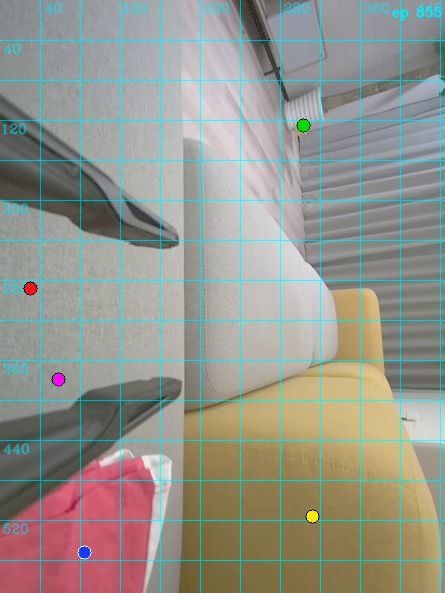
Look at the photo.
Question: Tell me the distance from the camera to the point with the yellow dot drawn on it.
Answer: Roughly 42.8 centimetres.

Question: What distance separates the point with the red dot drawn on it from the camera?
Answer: I'd say 22.7 centimetres.

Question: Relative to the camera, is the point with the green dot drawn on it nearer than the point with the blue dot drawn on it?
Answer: no

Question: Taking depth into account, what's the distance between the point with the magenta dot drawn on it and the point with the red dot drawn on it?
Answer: Around 7.3 centimetres.

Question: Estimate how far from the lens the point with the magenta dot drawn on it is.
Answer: Looks like 24.0 centimetres.

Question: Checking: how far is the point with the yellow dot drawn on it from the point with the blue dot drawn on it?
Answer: Straight line: 36.6 centimetres.

